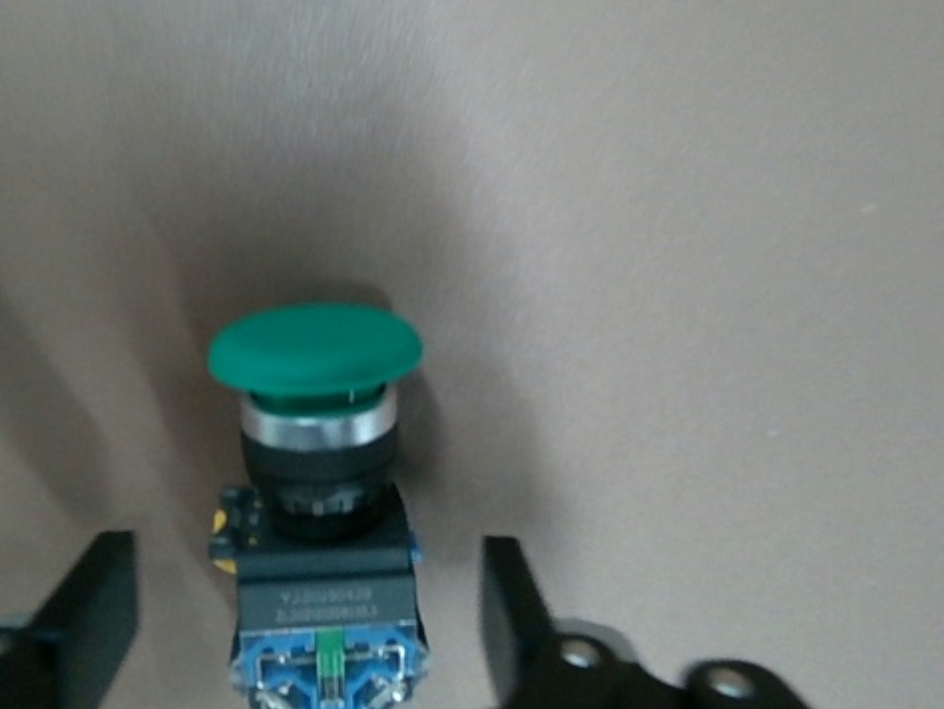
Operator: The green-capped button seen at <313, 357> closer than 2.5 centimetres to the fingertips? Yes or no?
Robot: no
